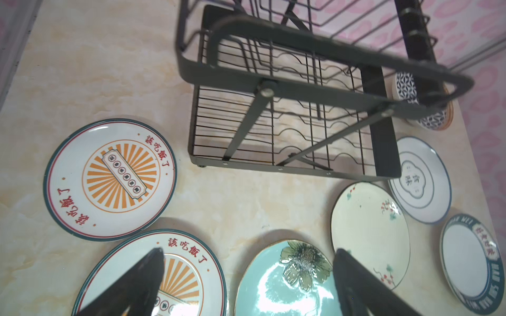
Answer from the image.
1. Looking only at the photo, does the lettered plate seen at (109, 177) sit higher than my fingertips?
yes
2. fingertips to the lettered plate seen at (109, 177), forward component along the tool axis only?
17.8 cm
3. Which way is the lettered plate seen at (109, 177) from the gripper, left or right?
left
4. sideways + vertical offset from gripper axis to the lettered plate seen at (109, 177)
22.0 cm to the left, then 6.6 cm down
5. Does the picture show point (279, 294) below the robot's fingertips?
yes
